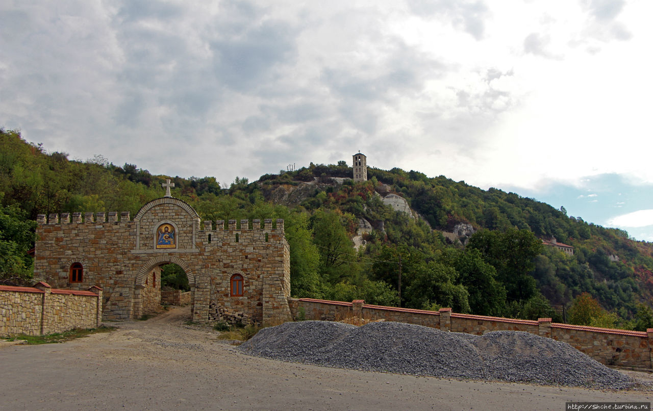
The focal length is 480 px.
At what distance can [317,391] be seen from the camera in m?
9.44

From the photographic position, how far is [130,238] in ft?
72.7

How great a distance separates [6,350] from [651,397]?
50.6 feet

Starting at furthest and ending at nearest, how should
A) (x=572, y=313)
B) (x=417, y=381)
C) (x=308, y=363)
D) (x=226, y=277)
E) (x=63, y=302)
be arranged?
(x=572, y=313) > (x=226, y=277) > (x=63, y=302) > (x=308, y=363) > (x=417, y=381)

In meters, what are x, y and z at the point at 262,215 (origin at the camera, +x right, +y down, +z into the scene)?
(-4.26, 0.70, 32.12)

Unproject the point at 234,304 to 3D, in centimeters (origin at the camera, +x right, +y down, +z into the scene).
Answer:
(-416, 448, 2164)

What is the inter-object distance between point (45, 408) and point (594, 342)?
14965mm

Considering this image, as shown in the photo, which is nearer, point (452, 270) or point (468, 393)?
point (468, 393)

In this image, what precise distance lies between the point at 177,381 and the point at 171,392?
88 centimetres

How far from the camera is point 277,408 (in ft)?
26.8

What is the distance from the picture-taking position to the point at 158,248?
72.6 ft

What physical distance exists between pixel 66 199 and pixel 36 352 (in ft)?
62.1

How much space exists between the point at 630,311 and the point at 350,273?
51.9 m

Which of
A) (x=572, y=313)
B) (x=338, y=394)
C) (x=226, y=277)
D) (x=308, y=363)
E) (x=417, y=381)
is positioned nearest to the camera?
(x=338, y=394)

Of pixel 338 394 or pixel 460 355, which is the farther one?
pixel 460 355

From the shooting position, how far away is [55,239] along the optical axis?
22.2 m

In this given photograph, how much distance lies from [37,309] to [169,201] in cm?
814

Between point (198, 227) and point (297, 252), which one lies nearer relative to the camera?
point (198, 227)

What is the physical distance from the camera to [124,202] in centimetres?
3281

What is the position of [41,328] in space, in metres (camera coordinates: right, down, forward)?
(-9.16, 3.94, 15.39)

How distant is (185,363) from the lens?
12125 millimetres

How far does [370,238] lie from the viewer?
75312 mm

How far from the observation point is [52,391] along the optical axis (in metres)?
8.90
